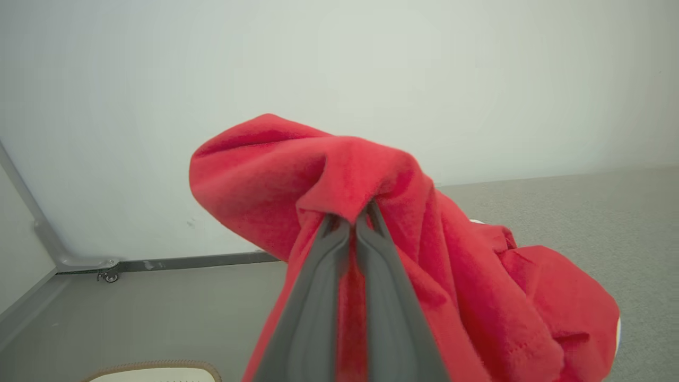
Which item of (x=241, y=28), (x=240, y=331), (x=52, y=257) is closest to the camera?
(x=241, y=28)

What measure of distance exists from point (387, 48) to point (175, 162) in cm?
68.6

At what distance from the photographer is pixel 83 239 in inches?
36.82

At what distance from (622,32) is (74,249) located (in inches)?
72.17

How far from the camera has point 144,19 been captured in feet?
1.995

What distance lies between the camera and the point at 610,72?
660 mm

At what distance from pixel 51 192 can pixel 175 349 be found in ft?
2.262

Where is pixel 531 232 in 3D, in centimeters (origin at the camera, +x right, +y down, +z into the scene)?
(32.8, 3.5, 44.9)

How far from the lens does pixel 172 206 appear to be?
0.875 meters

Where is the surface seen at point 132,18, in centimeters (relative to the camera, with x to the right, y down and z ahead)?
(-49.9, -46.7, 60.6)

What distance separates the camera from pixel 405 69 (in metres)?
0.667

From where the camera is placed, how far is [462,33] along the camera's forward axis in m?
0.622

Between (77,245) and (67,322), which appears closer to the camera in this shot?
(67,322)

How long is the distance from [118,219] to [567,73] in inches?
56.57

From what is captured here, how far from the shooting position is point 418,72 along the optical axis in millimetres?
669

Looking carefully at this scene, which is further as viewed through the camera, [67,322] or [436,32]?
[67,322]

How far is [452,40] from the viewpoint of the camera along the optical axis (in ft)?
2.068

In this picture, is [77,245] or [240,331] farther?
[77,245]

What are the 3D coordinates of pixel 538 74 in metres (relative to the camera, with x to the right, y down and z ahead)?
(0.511, -0.357, 0.666)

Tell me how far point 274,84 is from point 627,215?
0.786 meters

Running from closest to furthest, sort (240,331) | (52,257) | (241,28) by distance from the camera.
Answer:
(241,28), (240,331), (52,257)

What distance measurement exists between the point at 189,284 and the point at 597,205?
3.749ft

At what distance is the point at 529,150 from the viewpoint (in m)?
0.773
